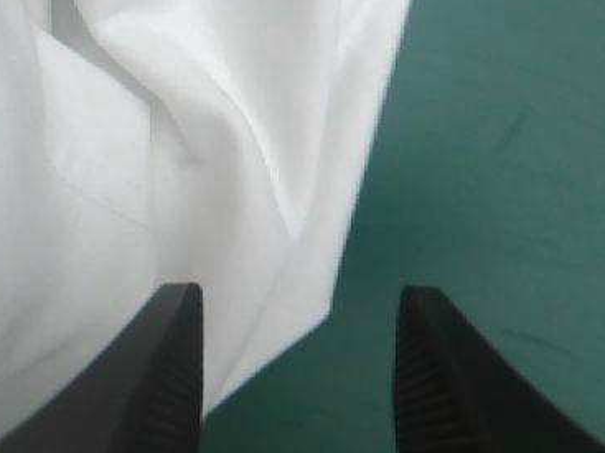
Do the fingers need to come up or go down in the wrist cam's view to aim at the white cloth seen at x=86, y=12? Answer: up
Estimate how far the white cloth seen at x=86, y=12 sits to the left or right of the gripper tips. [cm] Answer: 4.0 cm left
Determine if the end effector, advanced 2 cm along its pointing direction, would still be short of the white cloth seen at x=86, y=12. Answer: yes
